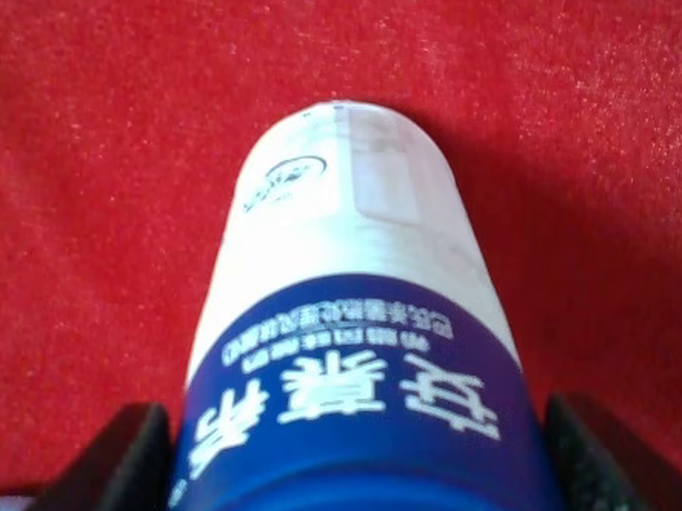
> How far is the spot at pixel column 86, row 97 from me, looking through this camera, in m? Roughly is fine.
0.22
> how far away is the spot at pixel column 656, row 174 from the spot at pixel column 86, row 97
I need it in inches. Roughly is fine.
5
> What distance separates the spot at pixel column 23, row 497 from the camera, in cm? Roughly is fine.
25
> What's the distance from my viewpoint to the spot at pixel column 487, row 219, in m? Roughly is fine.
0.22
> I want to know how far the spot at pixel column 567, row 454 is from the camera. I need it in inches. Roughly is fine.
4
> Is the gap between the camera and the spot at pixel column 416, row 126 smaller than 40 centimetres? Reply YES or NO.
YES
